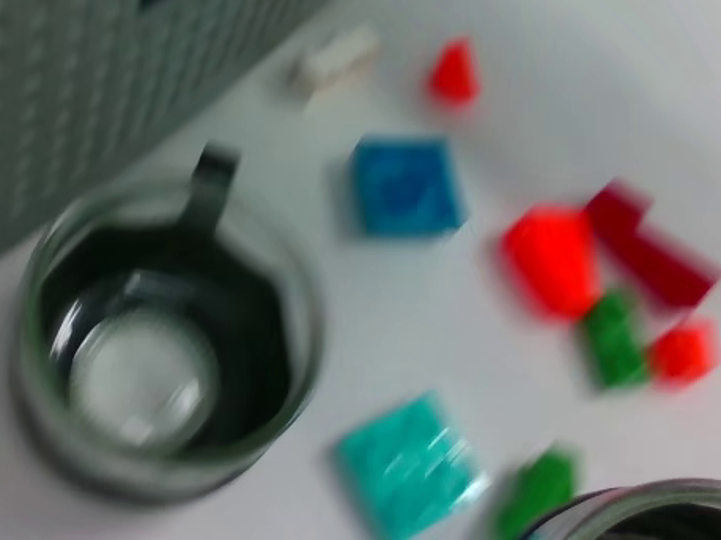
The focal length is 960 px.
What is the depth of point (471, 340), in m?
0.31
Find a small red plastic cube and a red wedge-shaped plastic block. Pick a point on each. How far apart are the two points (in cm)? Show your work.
Small red plastic cube: at (684, 355), depth ≈ 31.5 cm
Red wedge-shaped plastic block: at (551, 249), depth ≈ 31.8 cm
Gap in the image plane ≈ 5.4 cm
Depth gap = 31.8 - 31.5 = 0.3 cm
Total distance = √(gap in the image plane² + depth gap²) = √(5.4² + 0.3²) = 5.4 cm
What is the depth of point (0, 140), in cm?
21.7
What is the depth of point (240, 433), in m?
0.26
